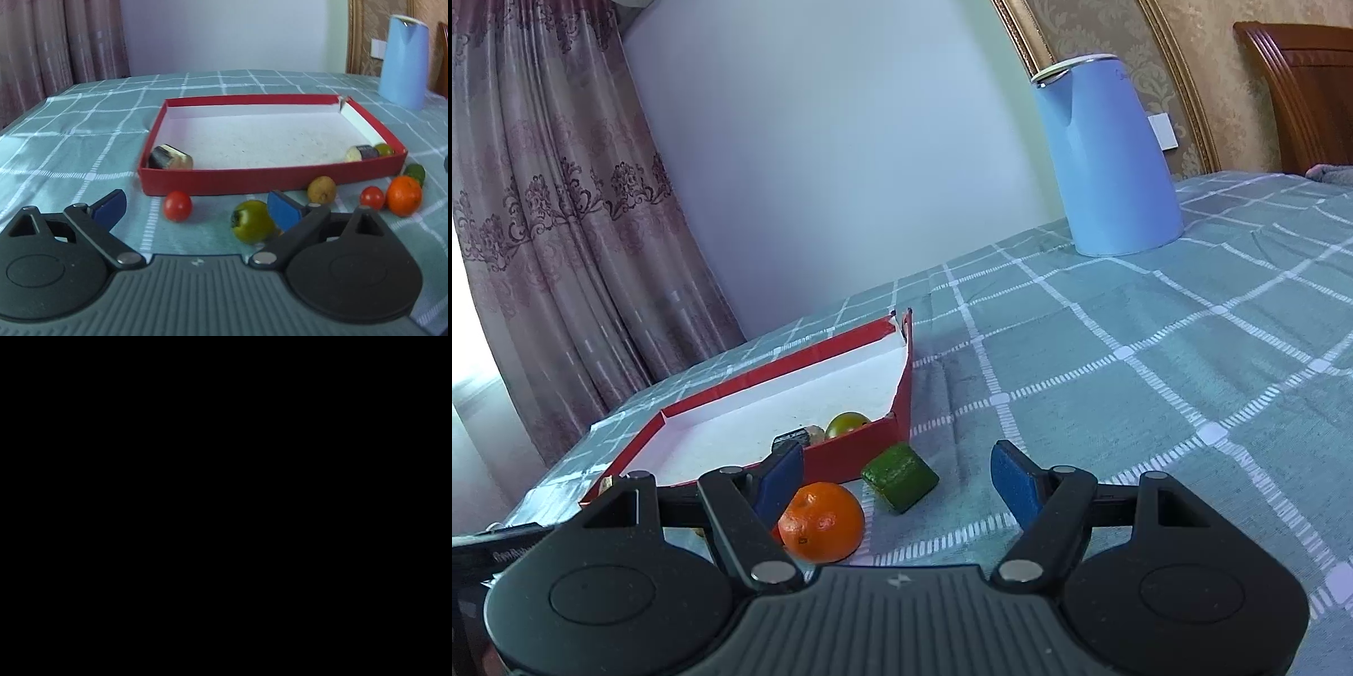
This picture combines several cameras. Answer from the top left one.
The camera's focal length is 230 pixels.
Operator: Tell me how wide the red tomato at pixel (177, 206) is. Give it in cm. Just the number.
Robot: 2.5
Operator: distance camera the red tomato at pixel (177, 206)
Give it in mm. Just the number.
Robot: 185
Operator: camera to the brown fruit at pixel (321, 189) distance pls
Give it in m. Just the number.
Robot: 0.182
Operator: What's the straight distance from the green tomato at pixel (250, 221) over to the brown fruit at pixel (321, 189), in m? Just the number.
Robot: 0.078
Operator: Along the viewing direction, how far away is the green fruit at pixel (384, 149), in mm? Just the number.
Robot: 205
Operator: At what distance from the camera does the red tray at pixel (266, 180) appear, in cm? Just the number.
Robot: 20.2
